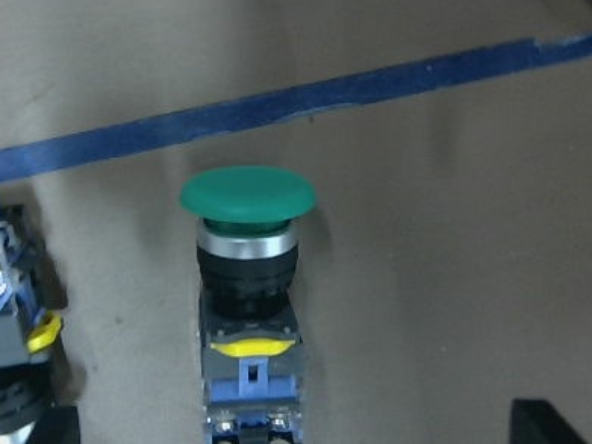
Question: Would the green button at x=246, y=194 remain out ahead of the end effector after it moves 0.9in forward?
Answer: yes

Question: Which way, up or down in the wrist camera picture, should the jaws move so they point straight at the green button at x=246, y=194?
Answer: up

